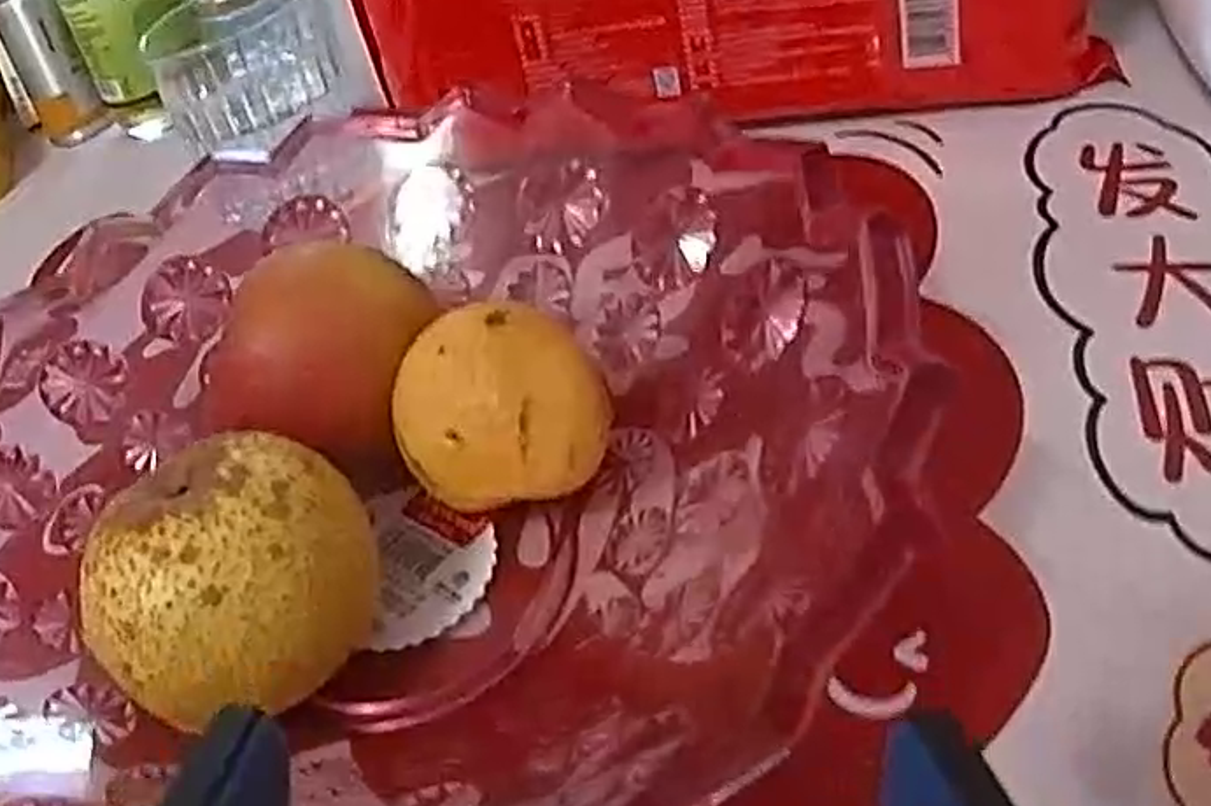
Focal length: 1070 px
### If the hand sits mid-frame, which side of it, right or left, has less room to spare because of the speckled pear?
Left.

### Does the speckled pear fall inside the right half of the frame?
No.

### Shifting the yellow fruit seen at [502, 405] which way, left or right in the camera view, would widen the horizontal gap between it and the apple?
Right.

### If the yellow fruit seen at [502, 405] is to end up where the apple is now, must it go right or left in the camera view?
Left.

